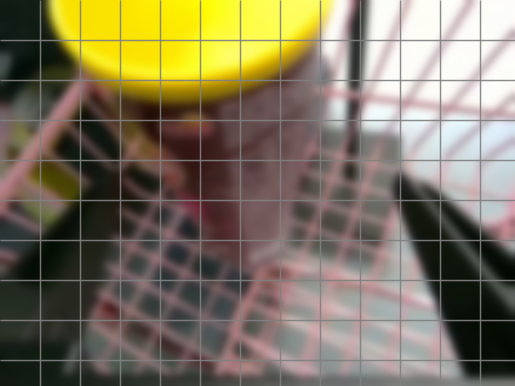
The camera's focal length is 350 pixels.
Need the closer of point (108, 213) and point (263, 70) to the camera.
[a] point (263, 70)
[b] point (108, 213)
a

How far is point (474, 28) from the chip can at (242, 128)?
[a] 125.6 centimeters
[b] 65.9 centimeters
a

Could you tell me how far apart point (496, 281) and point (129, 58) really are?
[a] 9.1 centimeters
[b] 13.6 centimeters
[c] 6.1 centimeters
a

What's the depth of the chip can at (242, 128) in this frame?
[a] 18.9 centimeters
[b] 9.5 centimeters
b

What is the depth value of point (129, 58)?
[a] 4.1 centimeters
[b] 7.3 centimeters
b

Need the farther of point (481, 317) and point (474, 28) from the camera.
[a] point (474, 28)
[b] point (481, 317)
a

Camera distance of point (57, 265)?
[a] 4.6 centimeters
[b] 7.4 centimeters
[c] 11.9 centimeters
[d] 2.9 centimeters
b

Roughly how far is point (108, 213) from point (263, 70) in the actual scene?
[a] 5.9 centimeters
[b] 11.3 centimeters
a

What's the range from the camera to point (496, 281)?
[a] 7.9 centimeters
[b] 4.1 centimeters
a

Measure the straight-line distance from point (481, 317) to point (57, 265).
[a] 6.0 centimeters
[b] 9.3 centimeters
b

